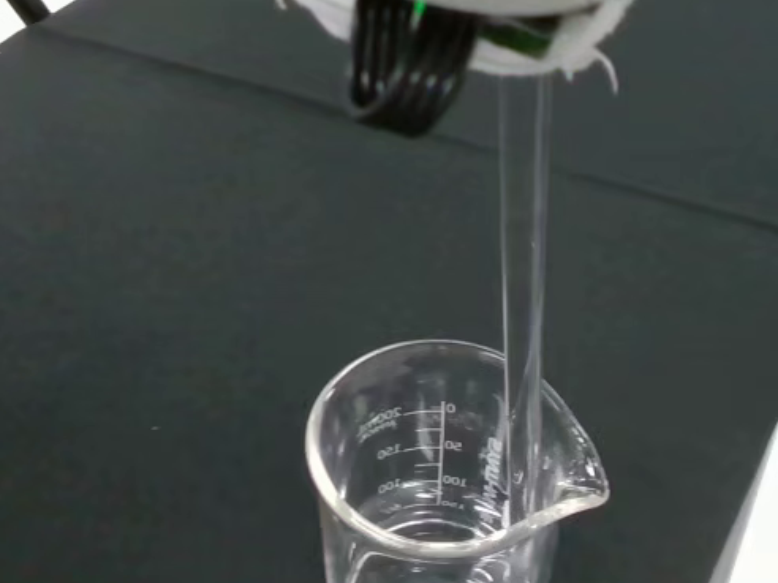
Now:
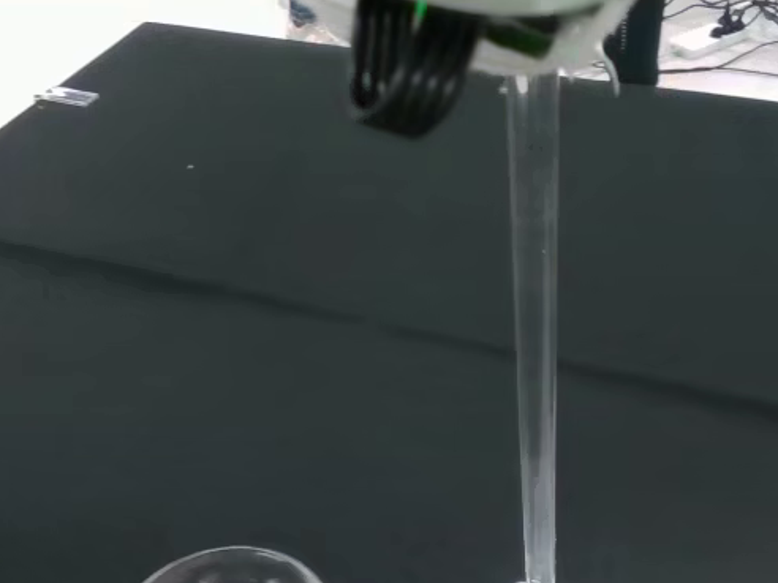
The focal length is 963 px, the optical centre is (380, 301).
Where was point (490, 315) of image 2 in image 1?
[685, 171]
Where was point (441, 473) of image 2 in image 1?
[632, 326]
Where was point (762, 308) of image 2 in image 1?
out of view
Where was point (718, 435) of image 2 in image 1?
out of view
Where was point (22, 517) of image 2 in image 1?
[178, 327]
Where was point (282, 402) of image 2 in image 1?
[451, 240]
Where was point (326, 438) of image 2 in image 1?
[501, 280]
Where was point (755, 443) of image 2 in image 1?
out of view
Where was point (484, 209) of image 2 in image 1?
[675, 64]
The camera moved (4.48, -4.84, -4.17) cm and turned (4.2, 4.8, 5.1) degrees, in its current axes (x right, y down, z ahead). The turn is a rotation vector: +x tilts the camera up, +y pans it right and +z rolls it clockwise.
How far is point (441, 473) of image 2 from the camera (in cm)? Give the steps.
Same point in image 1: (632, 326)
Lens distortion: small
Without the rotation = (632, 326) rotated by (-4.2, -4.8, -5.1) degrees = (553, 377)
Shift in x = 553 - 441 = 112 px
Pixels from centre = 553 - 380 = 173 px
Depth = (focal length * move right - pixels from centre * move ahead) / shift = (963 * 4.48 - 173 * (-4.17)) / 112 = (4314.24 - (-721.41)) / 112 = 5035.65 / 112 = 45.0 cm
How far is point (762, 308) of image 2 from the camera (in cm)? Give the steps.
Same point in image 1: out of view, so can't triangulate
Depth by eye ≈ 54.8 cm
